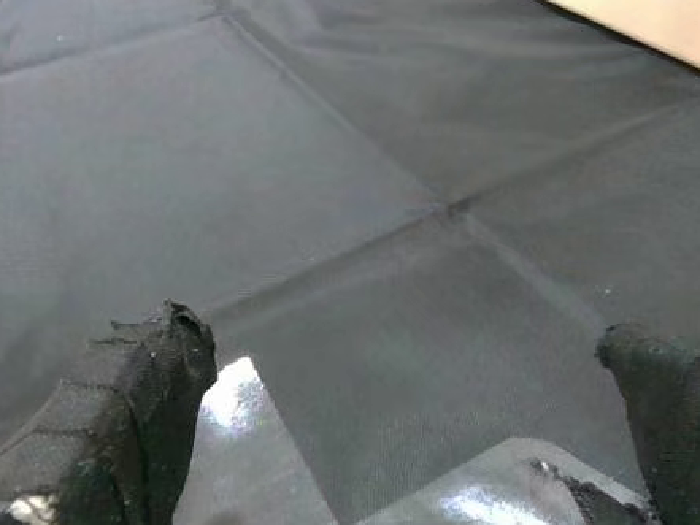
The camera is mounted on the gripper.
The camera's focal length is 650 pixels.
What's the depth of the spot at (38,224) in this frame?
21.6 cm
Which has more distance from the camera: the spot at (256,157) or the spot at (276,438)?
The spot at (256,157)
What's the additional depth of the spot at (323,15) compared with the spot at (561,81)?
6.6 cm
Out of the spot at (402,524) and the spot at (357,159), which one is the farther away?
The spot at (357,159)
